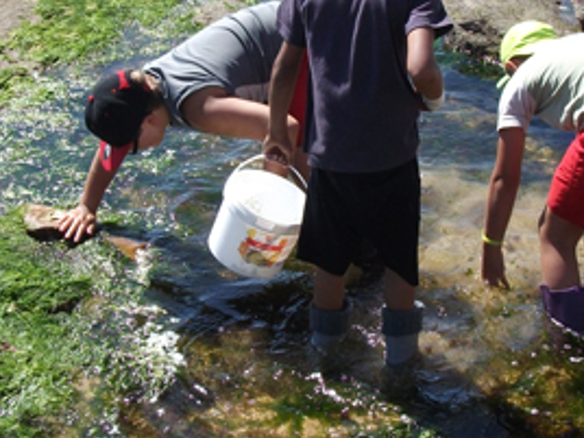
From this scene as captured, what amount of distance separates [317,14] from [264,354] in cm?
157

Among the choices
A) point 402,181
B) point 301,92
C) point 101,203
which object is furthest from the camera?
point 101,203

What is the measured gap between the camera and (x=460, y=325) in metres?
4.12

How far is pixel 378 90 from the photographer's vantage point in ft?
10.5

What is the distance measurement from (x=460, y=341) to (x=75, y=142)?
2.80 metres

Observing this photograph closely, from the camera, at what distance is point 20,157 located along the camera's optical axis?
17.8 feet

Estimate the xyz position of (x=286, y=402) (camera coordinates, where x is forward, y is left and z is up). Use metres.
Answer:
(3.73, 0.02, -0.75)

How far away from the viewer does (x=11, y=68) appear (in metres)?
6.44

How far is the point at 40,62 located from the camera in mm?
6525

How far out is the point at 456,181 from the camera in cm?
523

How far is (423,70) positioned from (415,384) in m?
1.45

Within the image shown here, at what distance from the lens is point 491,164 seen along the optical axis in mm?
5387

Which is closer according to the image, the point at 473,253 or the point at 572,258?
the point at 572,258

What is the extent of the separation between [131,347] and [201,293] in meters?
0.52

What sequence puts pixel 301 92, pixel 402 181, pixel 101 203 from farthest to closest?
1. pixel 101 203
2. pixel 301 92
3. pixel 402 181

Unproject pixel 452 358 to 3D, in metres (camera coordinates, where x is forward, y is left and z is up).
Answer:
(3.94, -0.71, -0.62)

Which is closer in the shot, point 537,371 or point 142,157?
point 537,371

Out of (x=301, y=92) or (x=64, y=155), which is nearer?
(x=301, y=92)

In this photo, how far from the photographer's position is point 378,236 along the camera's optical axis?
11.4 ft

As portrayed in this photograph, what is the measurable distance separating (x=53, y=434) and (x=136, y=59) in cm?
367

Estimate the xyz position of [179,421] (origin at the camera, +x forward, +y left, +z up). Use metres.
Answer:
(3.62, 0.44, -0.81)

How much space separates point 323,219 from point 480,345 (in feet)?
3.37

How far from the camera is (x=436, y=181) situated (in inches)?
207
